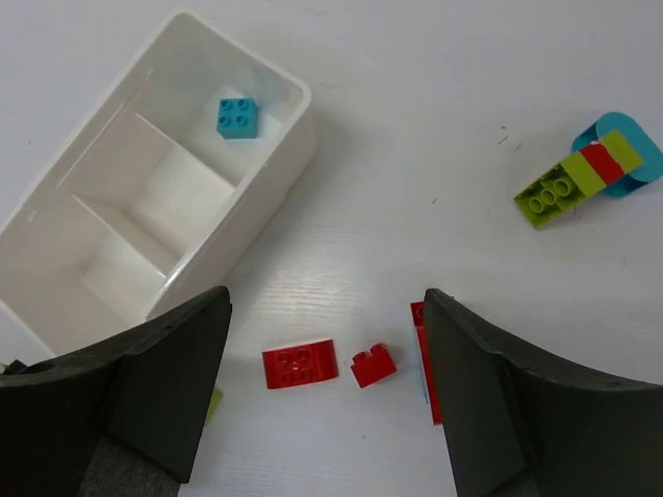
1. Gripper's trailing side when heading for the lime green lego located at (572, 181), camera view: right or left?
left
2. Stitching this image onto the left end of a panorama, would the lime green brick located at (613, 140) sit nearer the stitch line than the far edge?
yes
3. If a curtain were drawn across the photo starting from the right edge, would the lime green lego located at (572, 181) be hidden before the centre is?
yes
